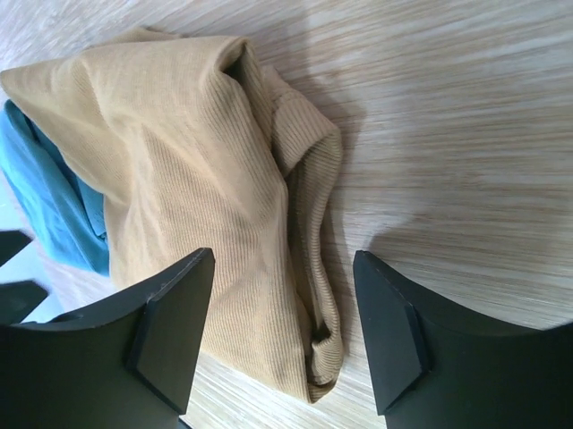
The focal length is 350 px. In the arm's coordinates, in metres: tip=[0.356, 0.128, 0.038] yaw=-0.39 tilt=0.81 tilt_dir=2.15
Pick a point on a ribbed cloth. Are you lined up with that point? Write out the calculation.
Ribbed cloth: pixel (203, 152)
Spot straight below the gripper: (281, 256)
Gap right in the image ≈ -0.028 m
Gap up in the image ≈ 0.042 m
Image right, in the arm's axes = (cos(yaw), sin(yaw)) = (cos(-0.39), sin(-0.39)) = (0.925, -0.380)
Image up, in the arm's axes = (-sin(yaw), cos(yaw)) = (0.380, 0.925)
Move = gap right × image right + gap up × image up = -0.028 × (0.925, -0.380) + 0.042 × (0.380, 0.925) = (-0.010, 0.049) m
New position = tip + move = (0.356, 0.128) + (-0.010, 0.049) = (0.346, 0.177) m
Length of the move = √((-0.010)² + 0.049²) = 0.050 m
Lined up (within 0.02 m)? 0.050 ≥ 0.02, so no
